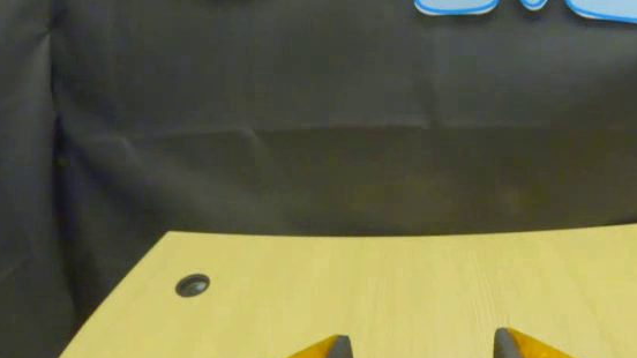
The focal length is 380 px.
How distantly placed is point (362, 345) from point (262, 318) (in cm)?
14.9

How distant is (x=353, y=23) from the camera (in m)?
0.57

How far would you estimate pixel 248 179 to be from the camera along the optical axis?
0.73 m

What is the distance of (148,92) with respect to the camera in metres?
0.72

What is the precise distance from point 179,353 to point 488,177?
575 millimetres

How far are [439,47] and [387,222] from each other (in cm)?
36.6

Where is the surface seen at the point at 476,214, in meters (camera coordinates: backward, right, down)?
(-0.612, 0.278, 0.073)

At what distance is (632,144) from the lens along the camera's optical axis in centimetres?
45.4

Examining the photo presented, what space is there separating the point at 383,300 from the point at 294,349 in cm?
14.2

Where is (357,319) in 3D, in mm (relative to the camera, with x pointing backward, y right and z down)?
(-443, 41, 204)

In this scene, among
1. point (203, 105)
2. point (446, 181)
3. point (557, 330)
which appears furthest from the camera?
point (203, 105)

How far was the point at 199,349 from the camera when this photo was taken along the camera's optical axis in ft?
1.39

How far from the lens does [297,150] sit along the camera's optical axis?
2.219 ft

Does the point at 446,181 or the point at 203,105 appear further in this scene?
the point at 203,105

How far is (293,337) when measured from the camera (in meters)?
0.43

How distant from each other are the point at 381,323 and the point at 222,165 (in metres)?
0.47

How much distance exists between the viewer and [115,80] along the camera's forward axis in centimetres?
73.6

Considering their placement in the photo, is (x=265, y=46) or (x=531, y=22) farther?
(x=265, y=46)

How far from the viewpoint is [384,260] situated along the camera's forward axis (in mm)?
557

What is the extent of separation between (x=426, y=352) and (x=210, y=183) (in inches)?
22.19

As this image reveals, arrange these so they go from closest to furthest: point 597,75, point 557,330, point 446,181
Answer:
1. point 557,330
2. point 597,75
3. point 446,181

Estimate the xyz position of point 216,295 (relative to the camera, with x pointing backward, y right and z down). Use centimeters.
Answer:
(-53.2, -16.7, 19.7)

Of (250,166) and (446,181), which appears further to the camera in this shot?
(250,166)
